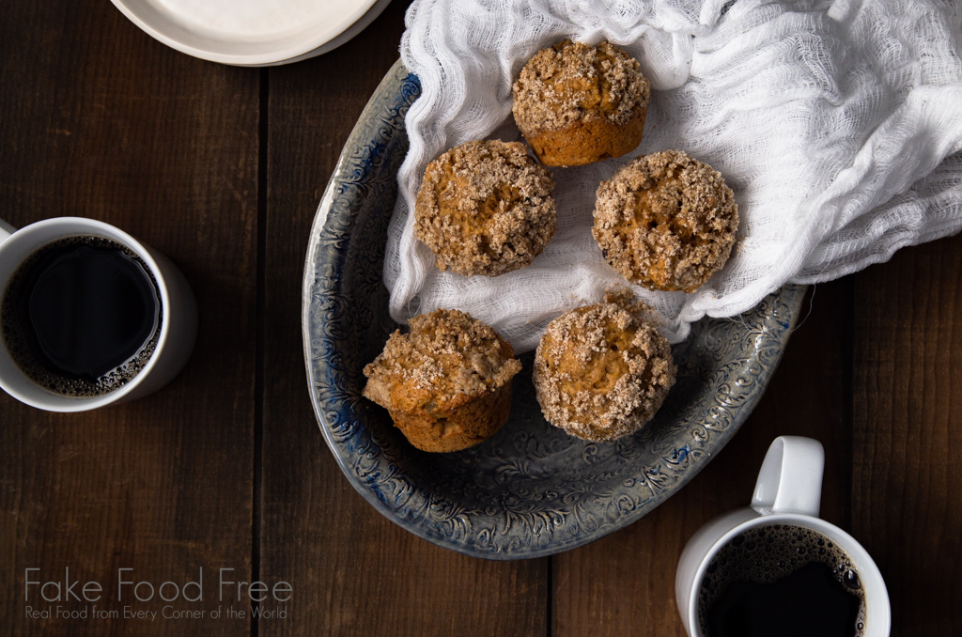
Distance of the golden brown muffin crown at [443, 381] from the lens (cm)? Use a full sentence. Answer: From where the picture was taken, the golden brown muffin crown at [443, 381] is about 34.1 cm away.
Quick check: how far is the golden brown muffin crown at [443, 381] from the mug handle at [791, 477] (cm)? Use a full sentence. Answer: The direct distance between the golden brown muffin crown at [443, 381] and the mug handle at [791, 477] works out to 16.5 cm.
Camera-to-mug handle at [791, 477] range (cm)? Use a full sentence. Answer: Seen from the camera, the mug handle at [791, 477] lies at a depth of 35.7 cm.
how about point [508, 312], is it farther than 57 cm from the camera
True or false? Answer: false
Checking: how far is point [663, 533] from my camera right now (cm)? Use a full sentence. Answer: The distance from the camera to point [663, 533] comes out to 42.4 cm.
